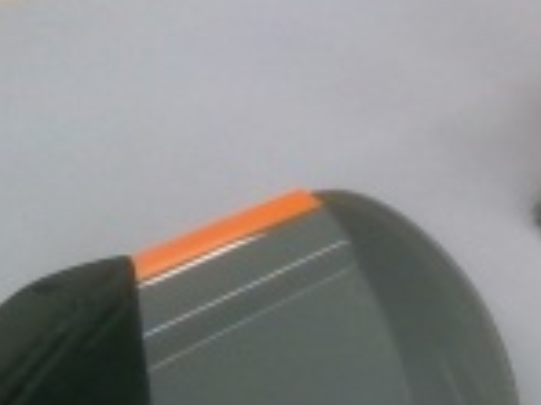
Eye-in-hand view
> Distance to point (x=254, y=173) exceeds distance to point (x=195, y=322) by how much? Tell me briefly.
The extra depth of point (x=254, y=173) over point (x=195, y=322) is 5.6 centimetres.
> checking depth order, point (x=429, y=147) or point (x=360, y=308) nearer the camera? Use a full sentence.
Of point (x=429, y=147) and point (x=360, y=308), the one in front from the camera's view is point (x=360, y=308).
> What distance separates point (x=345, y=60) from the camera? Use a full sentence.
In this image, the depth of point (x=345, y=60) is roughly 33.8 centimetres.
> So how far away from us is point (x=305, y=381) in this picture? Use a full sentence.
From the viewpoint of this photo, point (x=305, y=381) is 21.4 centimetres away.
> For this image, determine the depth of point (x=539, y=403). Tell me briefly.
The camera depth at point (x=539, y=403) is 20.5 centimetres.
